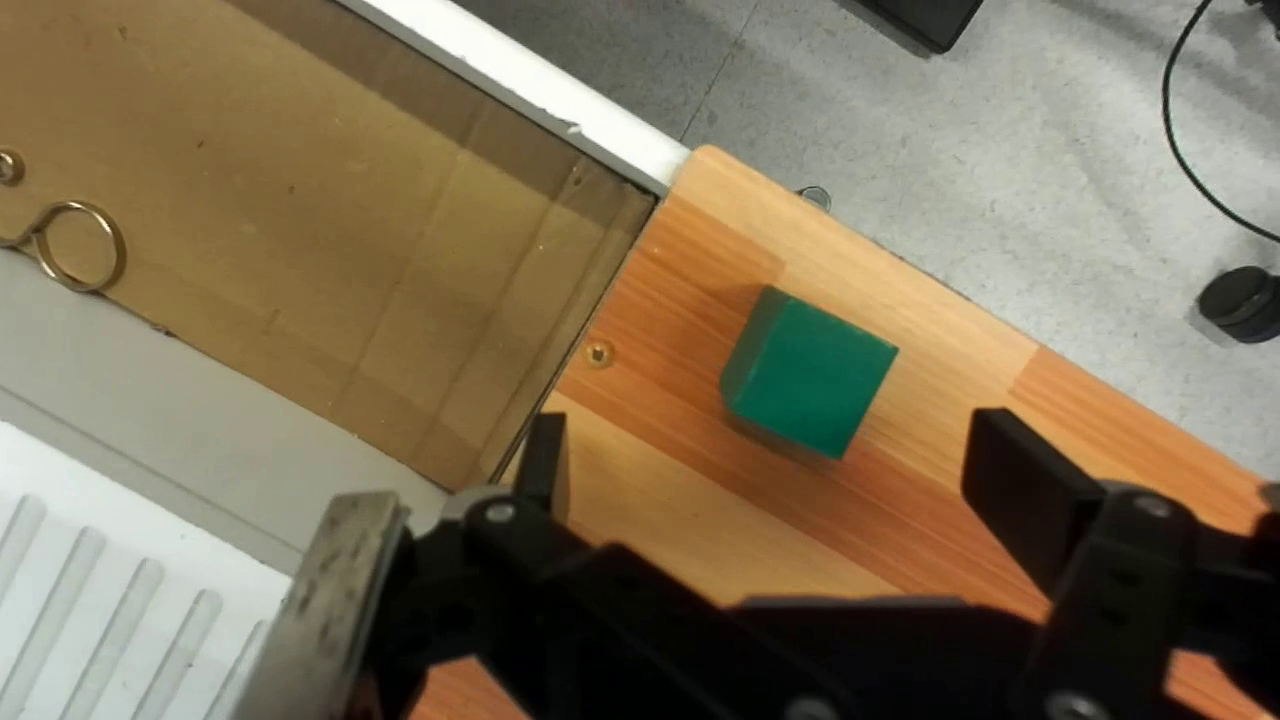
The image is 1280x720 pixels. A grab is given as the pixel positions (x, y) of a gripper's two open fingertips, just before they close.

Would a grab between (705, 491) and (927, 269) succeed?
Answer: Yes

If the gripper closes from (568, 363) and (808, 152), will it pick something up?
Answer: No

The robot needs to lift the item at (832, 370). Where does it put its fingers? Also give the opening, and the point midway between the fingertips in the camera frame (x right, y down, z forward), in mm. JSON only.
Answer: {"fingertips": [[701, 324], [888, 408]], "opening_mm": 54, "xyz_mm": [40, 1, 190]}

